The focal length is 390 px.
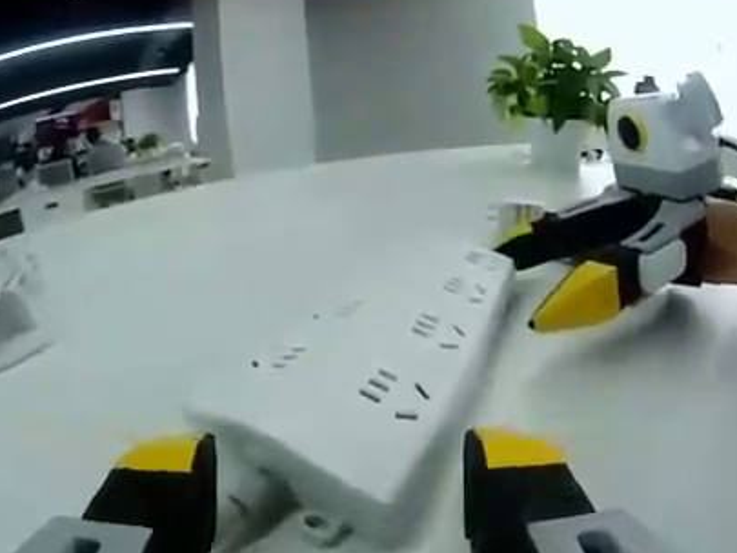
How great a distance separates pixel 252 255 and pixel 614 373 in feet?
1.05

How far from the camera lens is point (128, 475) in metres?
0.07

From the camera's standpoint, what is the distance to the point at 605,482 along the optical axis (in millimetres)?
109

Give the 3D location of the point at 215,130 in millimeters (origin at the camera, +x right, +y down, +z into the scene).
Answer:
(-1188, -1151, 2704)

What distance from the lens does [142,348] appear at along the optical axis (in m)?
0.21

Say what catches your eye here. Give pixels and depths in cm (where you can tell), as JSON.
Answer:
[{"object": "potted green plant", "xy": [559, 82], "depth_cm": 72.8}, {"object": "white desk", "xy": [714, 437]}, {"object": "long white power strip", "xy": [359, 392], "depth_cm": 12.6}]

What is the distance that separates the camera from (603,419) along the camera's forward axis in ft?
0.46

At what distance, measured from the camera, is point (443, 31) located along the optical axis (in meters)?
2.36

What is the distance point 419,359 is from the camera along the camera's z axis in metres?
0.15

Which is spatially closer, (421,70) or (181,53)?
(421,70)

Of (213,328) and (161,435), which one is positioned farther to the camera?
(213,328)

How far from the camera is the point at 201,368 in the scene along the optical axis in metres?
0.19

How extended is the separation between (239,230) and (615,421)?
435 mm

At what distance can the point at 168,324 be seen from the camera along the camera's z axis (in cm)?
23.9

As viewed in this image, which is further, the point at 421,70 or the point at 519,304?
the point at 421,70

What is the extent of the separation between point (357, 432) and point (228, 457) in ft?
0.15

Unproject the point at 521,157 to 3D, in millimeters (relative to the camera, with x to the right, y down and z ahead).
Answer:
(471, -353, 1069)

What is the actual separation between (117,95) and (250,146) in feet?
9.23
